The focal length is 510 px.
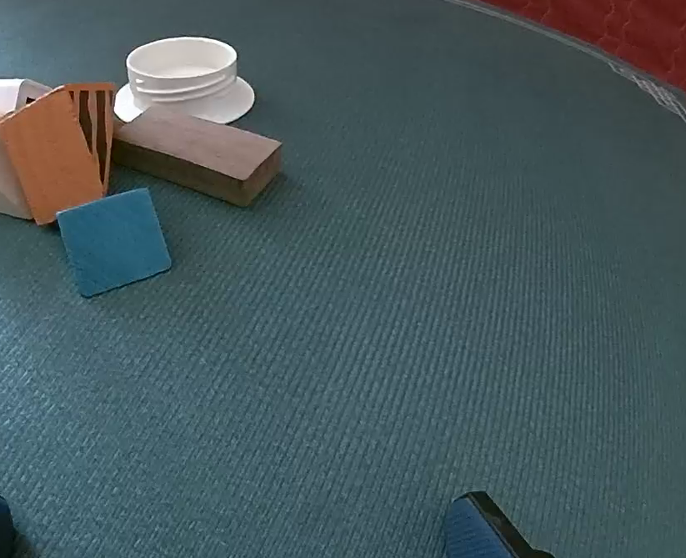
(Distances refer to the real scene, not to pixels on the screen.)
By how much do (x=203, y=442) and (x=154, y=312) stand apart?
0.145ft

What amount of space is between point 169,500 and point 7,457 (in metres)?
0.044

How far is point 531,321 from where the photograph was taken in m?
0.169

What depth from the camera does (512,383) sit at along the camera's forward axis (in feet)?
0.491

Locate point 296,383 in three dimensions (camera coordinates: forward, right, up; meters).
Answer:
(0.135, -0.012, -0.028)

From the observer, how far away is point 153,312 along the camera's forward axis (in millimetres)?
141

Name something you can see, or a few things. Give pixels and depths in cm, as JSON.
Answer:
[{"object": "brown slab", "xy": [197, 155], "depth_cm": 17.4}]

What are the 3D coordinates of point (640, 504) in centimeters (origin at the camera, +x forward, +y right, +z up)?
(12.9, 9.6, -6.3)

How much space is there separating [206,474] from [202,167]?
10.5 cm

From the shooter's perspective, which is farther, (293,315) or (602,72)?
(602,72)

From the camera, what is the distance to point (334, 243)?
0.575 ft

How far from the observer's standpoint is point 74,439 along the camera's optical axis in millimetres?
110

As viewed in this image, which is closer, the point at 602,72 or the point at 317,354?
the point at 317,354

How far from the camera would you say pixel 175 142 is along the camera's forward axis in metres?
0.177

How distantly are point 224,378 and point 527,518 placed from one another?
90 mm

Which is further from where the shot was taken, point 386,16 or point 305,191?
point 386,16

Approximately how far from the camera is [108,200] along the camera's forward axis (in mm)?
144

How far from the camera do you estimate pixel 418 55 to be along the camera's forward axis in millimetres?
316
